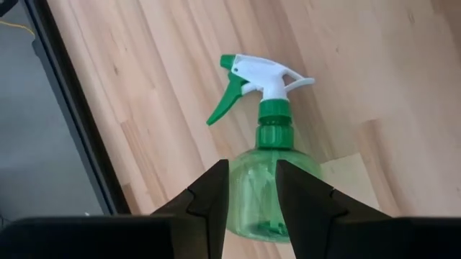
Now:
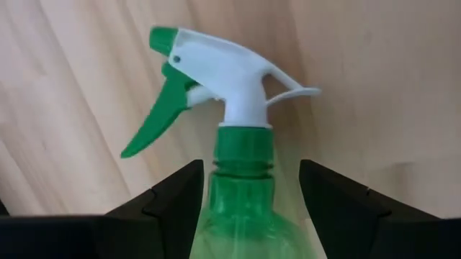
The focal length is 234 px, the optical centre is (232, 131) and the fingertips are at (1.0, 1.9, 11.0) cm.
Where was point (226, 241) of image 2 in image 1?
[267, 161]
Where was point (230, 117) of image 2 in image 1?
[266, 96]
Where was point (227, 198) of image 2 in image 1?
[267, 135]
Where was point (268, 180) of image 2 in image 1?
[290, 128]
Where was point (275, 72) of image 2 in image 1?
[289, 72]
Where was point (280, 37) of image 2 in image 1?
[291, 53]
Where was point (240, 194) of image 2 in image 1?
[275, 132]
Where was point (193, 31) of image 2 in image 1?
[243, 55]
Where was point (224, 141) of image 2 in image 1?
[263, 107]
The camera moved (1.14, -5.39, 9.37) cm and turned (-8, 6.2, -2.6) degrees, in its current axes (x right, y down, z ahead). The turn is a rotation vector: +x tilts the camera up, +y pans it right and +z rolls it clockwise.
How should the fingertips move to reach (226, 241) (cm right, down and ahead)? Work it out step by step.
Match in image 1: (267, 161)
Lens distortion: small
Corrected for the turn = (267, 161) rotated by (8, -6.2, 2.6) degrees = (241, 129)
Shift in y = 129 − 241 = -112 px
Pixels from centre = 129 − 131 = -2 px
Depth = (focal length × move down − pixels from centre × move ahead) / shift = (234 × (-5.39) − (-2) × 9.37) / (-112) = (-1261.26 − (-18.74)) / (-112) = -1242.52 / (-112) = 11.1 cm
Right of the camera = (x − centre x) × depth / focal length = (226 − 232) × 11.1 / 234 = -0.3 cm
Down from the camera = (y − centre y) × depth / focal length = (241 − 131) × 11.1 / 234 = 5.2 cm
Offset = (right, down, depth) − fingertips = (-0.3, 5.2, 11.1) − (1.0, 1.9, 11.0) = (-1.3, 3.3, 0.1) cm
If I closed now, would that point be between the fingertips? no
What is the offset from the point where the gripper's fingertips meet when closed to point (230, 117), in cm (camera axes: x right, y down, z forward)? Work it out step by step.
Match in image 1: (266, 96)
Lens distortion: small
Corrected for the turn = (266, 96) rotated by (8, -6.2, 2.6) degrees = (243, 63)
Shift in y = 63 − 117 = -54 px
Pixels from centre = 63 − 131 = -68 px
Depth = (focal length × move down − pixels from centre × move ahead) / shift = (234 × (-5.39) − (-68) × 9.37) / (-54) = (-1261.26 − (-637.16)) / (-54) = -624.1 / (-54) = 11.6 cm
Right of the camera = (x − centre x) × depth / focal length = (230 − 232) × 11.6 / 234 = -0.1 cm
Down from the camera = (y − centre y) × depth / focal length = (117 − 131) × 11.6 / 234 = -0.7 cm
Offset = (right, down, depth) − fingertips = (-0.1, -0.7, 11.6) − (1.0, 1.9, 11.0) = (-1.1, -2.6, 0.6) cm
If I closed now, would that point be between the fingertips? no
